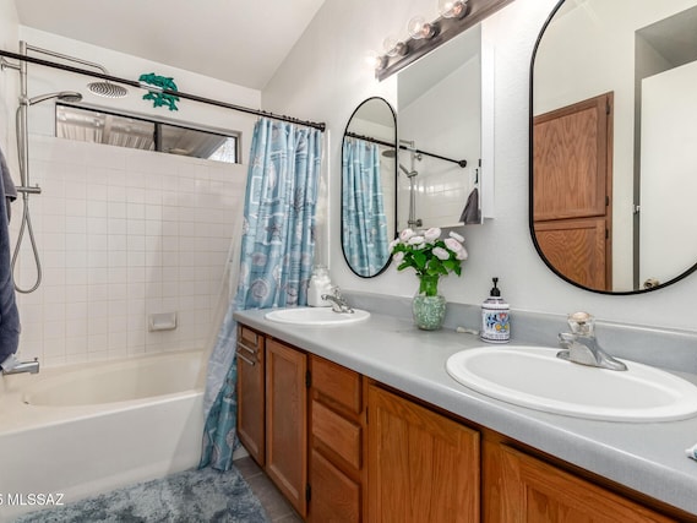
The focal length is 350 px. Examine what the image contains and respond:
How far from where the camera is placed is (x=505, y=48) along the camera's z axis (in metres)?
1.21

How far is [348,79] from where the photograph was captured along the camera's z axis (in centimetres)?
201

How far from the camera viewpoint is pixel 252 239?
1.97 meters

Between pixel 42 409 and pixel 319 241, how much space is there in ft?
5.40

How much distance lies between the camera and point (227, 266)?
2076 mm

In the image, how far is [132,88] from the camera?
2.48m

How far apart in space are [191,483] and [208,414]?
0.32 m

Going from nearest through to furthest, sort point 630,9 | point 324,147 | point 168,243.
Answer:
point 630,9 → point 324,147 → point 168,243

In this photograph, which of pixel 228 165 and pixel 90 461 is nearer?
pixel 90 461

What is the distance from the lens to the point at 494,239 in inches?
49.3

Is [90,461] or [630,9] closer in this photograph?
[630,9]

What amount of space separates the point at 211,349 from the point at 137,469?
65 cm

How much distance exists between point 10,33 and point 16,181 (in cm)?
81

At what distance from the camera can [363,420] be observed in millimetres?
1032

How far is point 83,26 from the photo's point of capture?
2.23 metres

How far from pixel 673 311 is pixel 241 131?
2.94 m

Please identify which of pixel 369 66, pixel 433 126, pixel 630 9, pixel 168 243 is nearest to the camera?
pixel 630 9

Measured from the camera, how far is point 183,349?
8.89 ft

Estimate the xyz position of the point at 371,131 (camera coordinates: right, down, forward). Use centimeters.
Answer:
(12, -68, 185)

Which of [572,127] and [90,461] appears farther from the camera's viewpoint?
[90,461]

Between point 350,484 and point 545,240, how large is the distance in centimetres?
97

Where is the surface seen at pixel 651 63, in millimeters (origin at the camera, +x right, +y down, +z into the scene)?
(764, -501, 882)

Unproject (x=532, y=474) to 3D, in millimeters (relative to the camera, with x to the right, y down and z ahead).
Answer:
(320, 371, 610)
